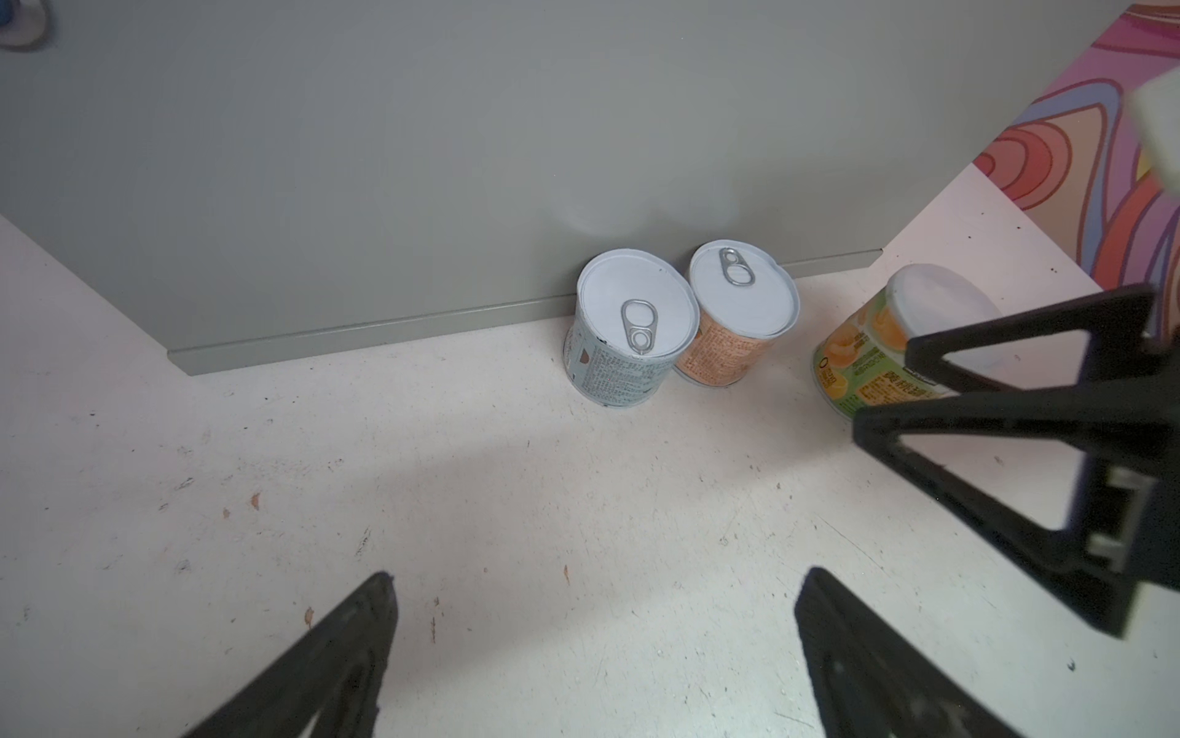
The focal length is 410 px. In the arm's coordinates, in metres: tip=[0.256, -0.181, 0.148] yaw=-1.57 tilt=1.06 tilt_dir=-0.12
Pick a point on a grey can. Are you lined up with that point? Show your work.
Grey can: at (637, 318)
Where the gripper would land, going straight down: (531, 629)
Error right in the picture ≈ 0.043 m
Error up in the picture ≈ 0.141 m
Picture right, in the arm's axes = (cos(yaw), sin(yaw)) = (cos(-1.57), sin(-1.57)) = (0.001, -1.000)
Picture up, in the arm's axes = (-sin(yaw), cos(yaw)) = (1.000, 0.001)
Move = error right × picture right + error up × picture up = 0.043 × (0.001, -1.000) + 0.141 × (1.000, 0.001) = (0.141, -0.043) m
Target = tip + move = (0.256, -0.181) + (0.141, -0.043) = (0.397, -0.224) m
Distance to move = √(0.141² + (-0.043)²) = 0.147 m
Lined up (within 0.02 m)? 0.147 ≥ 0.02, so no
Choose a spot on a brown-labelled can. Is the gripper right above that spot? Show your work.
Brown-labelled can: at (747, 296)
Where the gripper would land, going straight down: (531, 629)
Error right in the picture ≈ 0.118 m
Error up in the picture ≈ 0.168 m
Picture right, in the arm's axes = (cos(yaw), sin(yaw)) = (cos(-1.57), sin(-1.57)) = (0.001, -1.000)
Picture up, in the arm's axes = (-sin(yaw), cos(yaw)) = (1.000, 0.001)
Move = error right × picture right + error up × picture up = 0.118 × (0.001, -1.000) + 0.168 × (1.000, 0.001) = (0.168, -0.118) m
Target = tip + move = (0.256, -0.181) + (0.168, -0.118) = (0.424, -0.299) m
Distance to move = √(0.168² + (-0.118)²) = 0.205 m
Lined up (within 0.02 m)? 0.205 ≥ 0.02, so no
